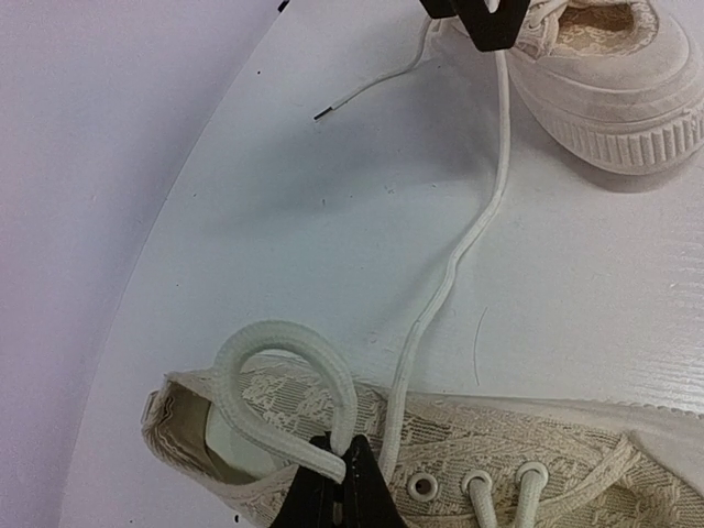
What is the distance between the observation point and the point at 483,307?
160mm

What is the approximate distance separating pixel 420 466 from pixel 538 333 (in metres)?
0.08

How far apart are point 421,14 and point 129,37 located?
0.44 meters

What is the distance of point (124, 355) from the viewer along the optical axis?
374 mm

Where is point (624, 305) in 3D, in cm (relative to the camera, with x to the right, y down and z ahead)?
(11.3, 1.9, 12.0)

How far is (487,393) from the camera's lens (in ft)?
0.47

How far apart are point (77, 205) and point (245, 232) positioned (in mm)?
316

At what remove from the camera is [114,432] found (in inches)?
12.77

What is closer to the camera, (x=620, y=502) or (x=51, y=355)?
(x=620, y=502)

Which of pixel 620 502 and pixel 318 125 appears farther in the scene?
pixel 318 125

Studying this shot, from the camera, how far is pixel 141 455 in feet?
0.91

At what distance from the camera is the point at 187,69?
52.8 cm

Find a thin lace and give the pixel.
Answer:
(503, 132)

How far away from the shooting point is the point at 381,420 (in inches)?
4.14

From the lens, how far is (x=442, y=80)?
24.0 cm

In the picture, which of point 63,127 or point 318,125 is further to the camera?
point 63,127

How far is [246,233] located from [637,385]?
28.5cm

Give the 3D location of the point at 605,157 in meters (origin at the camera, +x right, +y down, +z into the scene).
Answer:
(0.113, -0.043, 0.130)
